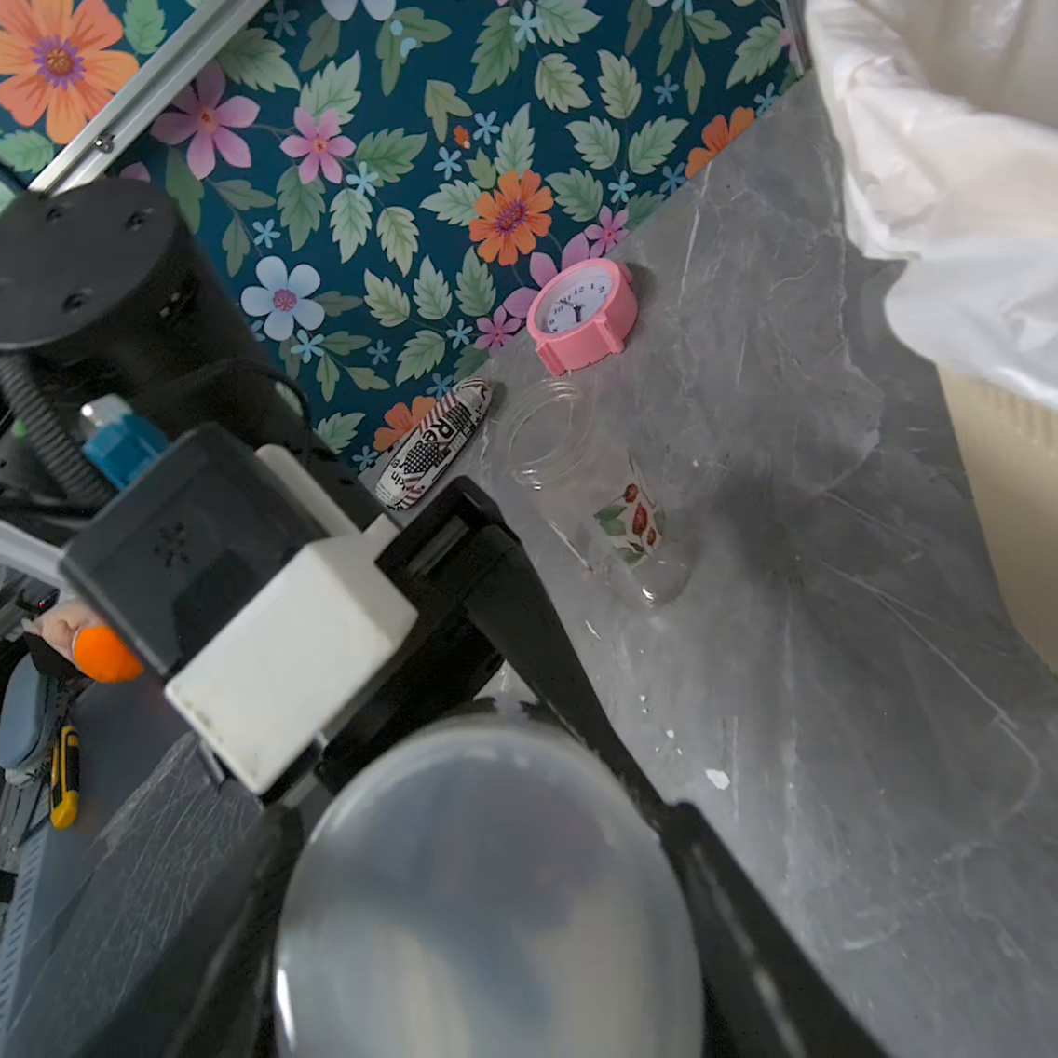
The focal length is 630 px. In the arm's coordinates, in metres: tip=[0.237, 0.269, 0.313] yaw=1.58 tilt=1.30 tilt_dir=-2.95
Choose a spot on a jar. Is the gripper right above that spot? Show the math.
Jar: at (577, 469)
Where the gripper would land: (838, 1050)
Error right in the picture ≈ -0.024 m
Error up in the picture ≈ 0.226 m
Picture right, in the arm's axes = (cos(yaw), sin(yaw)) = (cos(1.58), sin(1.58)) = (-0.009, 1.000)
Picture up, in the arm's axes = (-sin(yaw), cos(yaw)) = (-1.000, -0.009)
Move = error right × picture right + error up × picture up = -0.024 × (-0.009, 1.000) + 0.226 × (-1.000, -0.009) = (-0.226, -0.026) m
Goal = tip + move = (0.237, 0.269) + (-0.226, -0.026) = (0.011, 0.243) m
Distance to move = √((-0.226)² + (-0.026)²) = 0.227 m
Lined up (within 0.02 m)? 0.227 ≥ 0.02, so no
